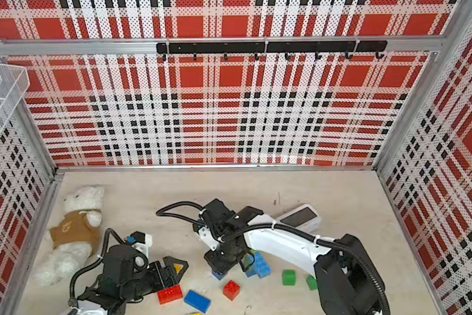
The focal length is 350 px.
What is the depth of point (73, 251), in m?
0.913
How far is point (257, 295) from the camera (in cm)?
94.3
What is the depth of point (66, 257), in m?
0.876
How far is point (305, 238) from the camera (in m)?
0.597
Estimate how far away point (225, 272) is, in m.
0.845
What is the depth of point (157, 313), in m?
0.904
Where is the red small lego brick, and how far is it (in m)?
(231, 289), 0.902 m
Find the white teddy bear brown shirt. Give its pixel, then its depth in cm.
(73, 241), 93.4 cm
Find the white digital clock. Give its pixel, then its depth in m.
(308, 220), 1.025 m
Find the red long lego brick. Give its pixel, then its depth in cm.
(167, 295), 91.3 cm
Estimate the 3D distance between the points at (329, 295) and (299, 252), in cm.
8.4
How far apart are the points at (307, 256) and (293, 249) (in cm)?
3.3
